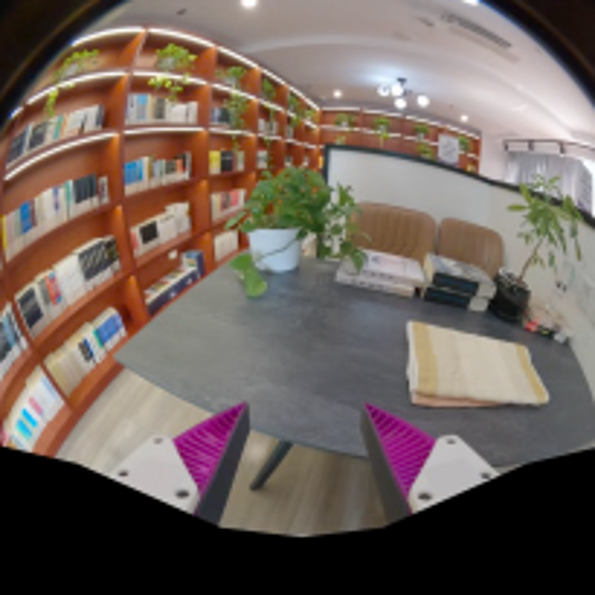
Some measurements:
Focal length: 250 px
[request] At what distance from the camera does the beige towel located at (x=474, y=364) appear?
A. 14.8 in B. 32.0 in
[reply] A
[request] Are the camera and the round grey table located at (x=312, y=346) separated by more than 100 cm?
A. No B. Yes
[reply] A
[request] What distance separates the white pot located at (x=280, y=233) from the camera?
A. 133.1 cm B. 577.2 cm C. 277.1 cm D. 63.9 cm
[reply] D
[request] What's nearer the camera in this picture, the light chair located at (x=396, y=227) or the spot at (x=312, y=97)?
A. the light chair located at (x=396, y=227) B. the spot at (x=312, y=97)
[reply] A
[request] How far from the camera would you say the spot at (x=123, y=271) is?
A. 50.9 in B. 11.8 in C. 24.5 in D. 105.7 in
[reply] A
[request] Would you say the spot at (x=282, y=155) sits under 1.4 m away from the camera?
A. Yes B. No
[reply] B
